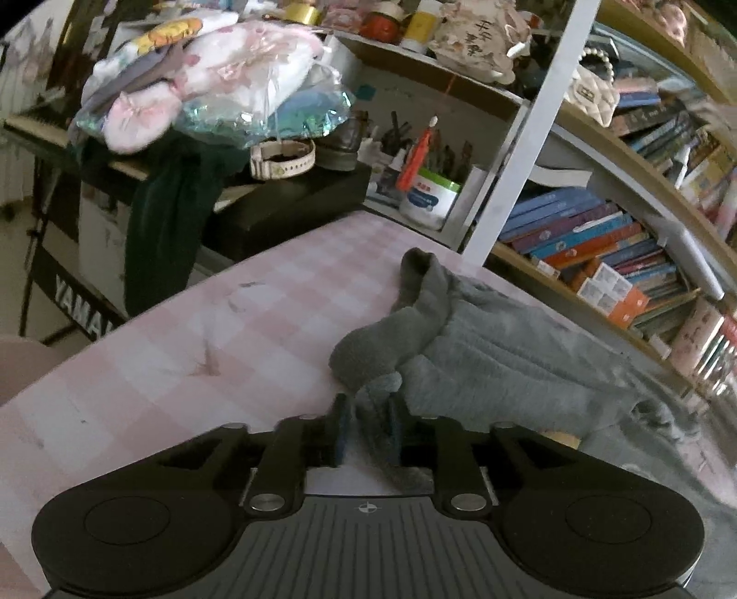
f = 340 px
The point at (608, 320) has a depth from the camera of 541 millimeters.
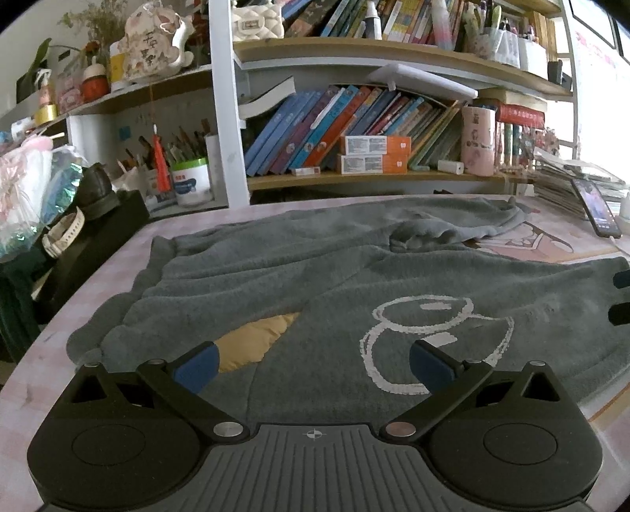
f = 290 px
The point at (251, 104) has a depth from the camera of 495 millimeters.
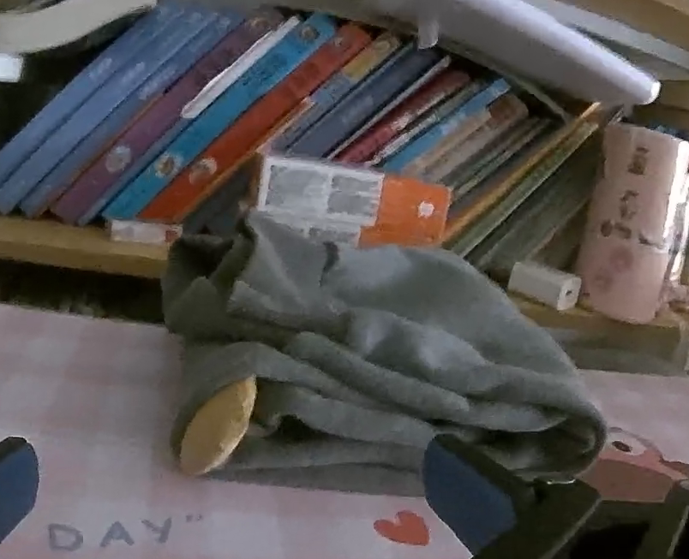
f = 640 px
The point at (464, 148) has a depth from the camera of 533 millimeters.
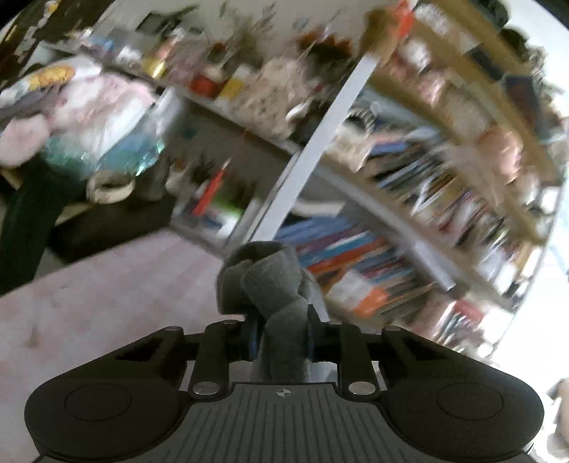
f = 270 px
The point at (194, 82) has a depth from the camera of 550 millimeters.
